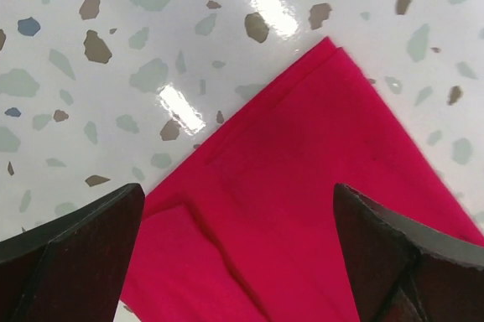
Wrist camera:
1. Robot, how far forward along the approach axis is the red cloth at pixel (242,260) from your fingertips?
0.3 in.
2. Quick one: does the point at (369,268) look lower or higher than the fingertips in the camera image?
Lower.
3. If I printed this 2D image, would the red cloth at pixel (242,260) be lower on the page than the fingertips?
Yes.
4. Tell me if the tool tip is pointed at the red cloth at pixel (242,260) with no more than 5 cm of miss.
No.
